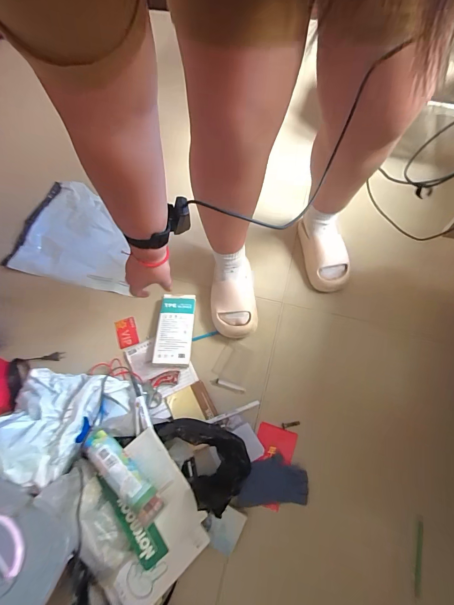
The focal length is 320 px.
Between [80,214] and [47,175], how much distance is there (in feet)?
2.455

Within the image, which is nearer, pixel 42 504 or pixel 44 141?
pixel 42 504

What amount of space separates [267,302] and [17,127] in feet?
4.889

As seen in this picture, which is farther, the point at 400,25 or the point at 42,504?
the point at 42,504

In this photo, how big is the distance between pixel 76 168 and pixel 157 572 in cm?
170.8

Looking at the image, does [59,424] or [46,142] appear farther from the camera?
[46,142]

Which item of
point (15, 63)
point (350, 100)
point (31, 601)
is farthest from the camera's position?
point (15, 63)

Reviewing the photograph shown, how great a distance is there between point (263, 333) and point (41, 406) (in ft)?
1.780

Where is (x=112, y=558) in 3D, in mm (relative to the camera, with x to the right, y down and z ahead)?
(-214, 481, 595)

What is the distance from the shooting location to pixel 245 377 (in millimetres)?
778

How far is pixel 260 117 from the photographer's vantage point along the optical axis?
458 millimetres

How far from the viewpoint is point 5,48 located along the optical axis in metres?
1.483

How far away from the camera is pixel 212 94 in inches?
16.80

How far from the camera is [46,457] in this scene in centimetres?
62.8

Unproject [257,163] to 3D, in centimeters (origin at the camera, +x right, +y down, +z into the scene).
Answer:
(5.2, -23.8, 54.3)

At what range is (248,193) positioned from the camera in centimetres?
61.7

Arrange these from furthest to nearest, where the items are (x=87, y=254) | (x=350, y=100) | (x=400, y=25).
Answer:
(x=87, y=254) > (x=350, y=100) > (x=400, y=25)

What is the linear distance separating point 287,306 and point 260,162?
0.454 meters

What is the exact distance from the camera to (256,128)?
0.467 meters

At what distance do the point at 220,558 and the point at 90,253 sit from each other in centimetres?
84.7

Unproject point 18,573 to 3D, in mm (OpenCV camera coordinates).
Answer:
(-339, 442, 517)

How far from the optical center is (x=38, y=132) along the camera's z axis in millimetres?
1546

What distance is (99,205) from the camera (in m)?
1.045
